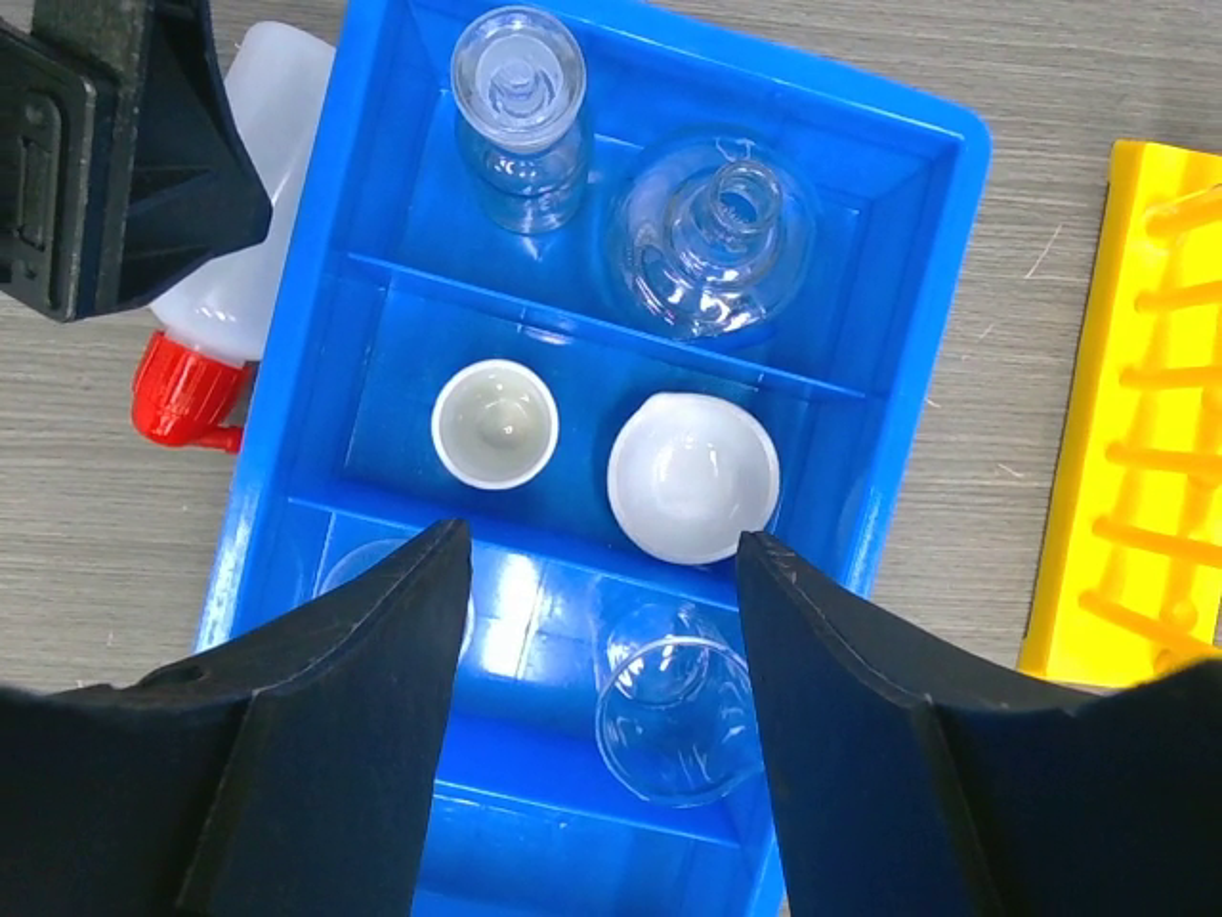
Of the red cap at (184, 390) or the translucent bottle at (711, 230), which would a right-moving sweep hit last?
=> the translucent bottle
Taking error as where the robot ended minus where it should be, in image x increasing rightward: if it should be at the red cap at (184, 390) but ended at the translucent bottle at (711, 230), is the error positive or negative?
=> positive
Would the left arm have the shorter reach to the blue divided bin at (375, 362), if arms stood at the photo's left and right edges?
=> yes
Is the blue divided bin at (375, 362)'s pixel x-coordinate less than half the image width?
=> yes
